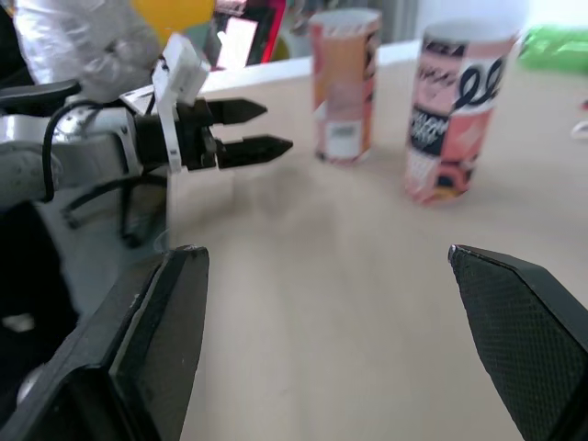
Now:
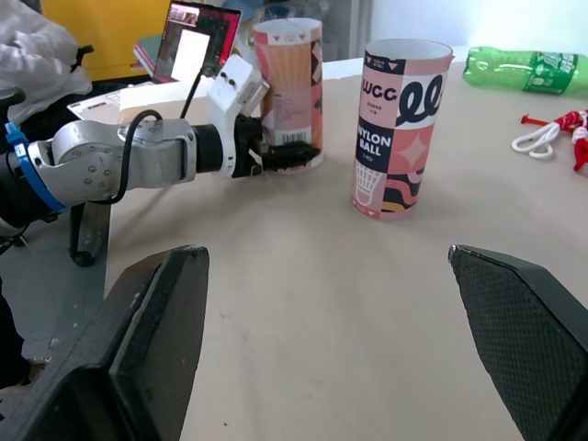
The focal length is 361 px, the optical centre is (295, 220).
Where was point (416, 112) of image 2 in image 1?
[474, 97]
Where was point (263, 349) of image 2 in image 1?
[315, 327]
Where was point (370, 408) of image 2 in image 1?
[421, 388]
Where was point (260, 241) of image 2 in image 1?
[310, 225]
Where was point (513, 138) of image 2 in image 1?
[573, 124]
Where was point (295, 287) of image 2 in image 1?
[345, 270]
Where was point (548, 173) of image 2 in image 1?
out of view
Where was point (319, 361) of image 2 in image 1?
[370, 341]
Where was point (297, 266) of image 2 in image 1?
[347, 250]
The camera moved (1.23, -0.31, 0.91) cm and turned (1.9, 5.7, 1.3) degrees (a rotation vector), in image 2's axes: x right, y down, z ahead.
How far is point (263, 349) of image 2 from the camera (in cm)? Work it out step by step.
In image 1: (315, 327)
Lens distortion: small
With the camera's turn undone = (315, 327) rotated by (-1.9, -5.7, -1.3) degrees = (282, 340)
Shift in x = 282 - 263 = 19 px
Pixels from centre = 282 - 295 = -13 px
Depth = (focal length × move right - pixels from centre × move ahead) / shift = (361 × 1.23 - (-13) × 0.91) / 19 = (444.03 - (-11.83)) / 19 = 455.86 / 19 = 24.0 cm
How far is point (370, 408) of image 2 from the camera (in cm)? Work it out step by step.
In image 1: (421, 388)
Lens distortion: small
With the camera's turn undone = (421, 388) rotated by (-1.9, -5.7, -1.3) degrees = (387, 395)
Shift in x = 387 - 370 = 17 px
Pixels from centre = 387 - 295 = 92 px
Depth = (focal length × move right - pixels from centre × move ahead) / shift = (361 × 1.23 - 92 × 0.91) / 17 = (444.03 - 83.72) / 17 = 360.31 / 17 = 21.2 cm
